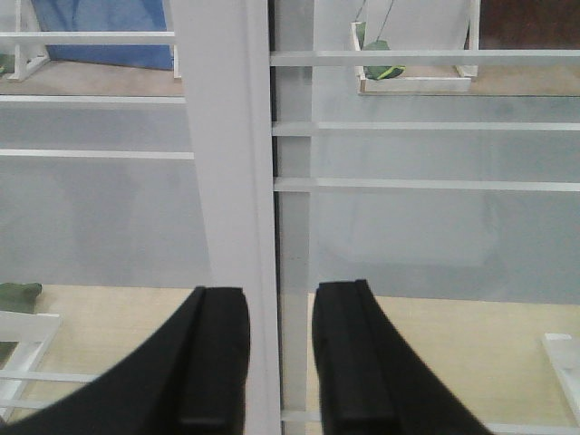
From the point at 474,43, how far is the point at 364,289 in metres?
0.332

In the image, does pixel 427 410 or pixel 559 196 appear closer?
pixel 427 410

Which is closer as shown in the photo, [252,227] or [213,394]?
[213,394]

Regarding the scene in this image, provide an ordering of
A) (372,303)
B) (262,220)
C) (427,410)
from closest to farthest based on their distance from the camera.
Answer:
1. (427,410)
2. (372,303)
3. (262,220)

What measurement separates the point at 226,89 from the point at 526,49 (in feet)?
0.834

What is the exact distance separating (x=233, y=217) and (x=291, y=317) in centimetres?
17.1

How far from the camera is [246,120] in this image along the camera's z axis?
1.350 ft

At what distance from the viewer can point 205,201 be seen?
46.7 cm

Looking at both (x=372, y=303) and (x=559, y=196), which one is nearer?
(x=372, y=303)

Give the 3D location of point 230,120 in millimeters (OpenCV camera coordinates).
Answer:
(-45, -70, 412)

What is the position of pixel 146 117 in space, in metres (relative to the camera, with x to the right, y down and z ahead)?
(-0.136, -0.081, 0.458)

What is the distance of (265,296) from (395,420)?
47.0cm

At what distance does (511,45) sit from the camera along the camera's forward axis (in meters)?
0.373

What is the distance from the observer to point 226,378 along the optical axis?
0.083 metres

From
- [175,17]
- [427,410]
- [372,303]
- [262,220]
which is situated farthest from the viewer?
[262,220]

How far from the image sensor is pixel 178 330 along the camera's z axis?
92 mm

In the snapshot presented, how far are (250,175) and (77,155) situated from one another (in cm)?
19.8

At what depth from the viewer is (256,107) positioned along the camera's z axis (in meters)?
0.402

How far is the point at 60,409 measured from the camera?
6.8cm

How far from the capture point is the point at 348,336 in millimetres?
91

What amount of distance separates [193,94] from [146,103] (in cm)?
7.8

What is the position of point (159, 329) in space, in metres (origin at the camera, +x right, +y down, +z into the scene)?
(-0.026, 0.029, 0.097)

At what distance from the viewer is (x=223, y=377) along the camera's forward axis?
83mm
